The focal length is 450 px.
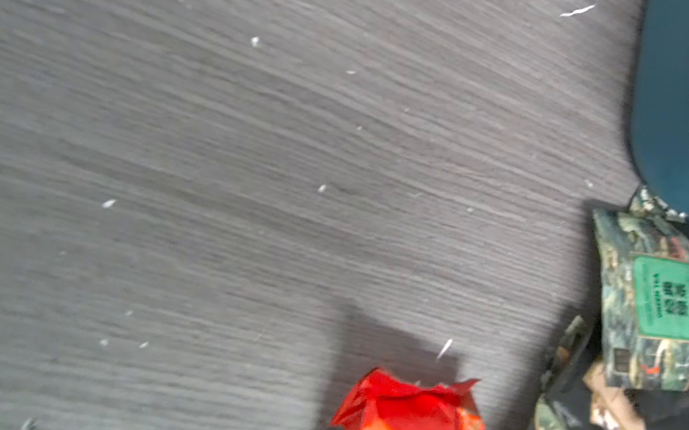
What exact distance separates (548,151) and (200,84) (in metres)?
0.151

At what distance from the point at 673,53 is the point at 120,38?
0.742ft

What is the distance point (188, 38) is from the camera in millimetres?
178

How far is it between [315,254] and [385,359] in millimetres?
48

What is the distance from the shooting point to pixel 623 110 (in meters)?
0.212

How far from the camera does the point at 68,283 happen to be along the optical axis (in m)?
0.167

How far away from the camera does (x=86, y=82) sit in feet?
0.564

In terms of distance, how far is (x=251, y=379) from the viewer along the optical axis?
17.3cm

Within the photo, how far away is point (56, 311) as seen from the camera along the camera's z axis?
0.544ft

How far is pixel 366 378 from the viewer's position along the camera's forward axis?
0.153 meters

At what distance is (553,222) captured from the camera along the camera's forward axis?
20.0 cm

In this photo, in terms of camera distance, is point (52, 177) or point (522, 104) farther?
point (522, 104)

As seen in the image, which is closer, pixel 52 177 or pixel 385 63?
pixel 52 177

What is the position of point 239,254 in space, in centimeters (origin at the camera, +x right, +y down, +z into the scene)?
(-3.5, 1.3, 17.5)

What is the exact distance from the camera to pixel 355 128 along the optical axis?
0.186 m

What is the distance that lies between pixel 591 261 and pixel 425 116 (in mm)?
106

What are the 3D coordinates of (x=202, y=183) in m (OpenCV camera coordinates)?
(-0.047, -0.011, 0.175)

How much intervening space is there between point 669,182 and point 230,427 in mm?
210

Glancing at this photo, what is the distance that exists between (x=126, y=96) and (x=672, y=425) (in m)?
0.247

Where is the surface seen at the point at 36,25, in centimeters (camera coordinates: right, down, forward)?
(-9.5, -5.8, 17.1)

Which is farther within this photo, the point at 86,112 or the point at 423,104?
the point at 423,104
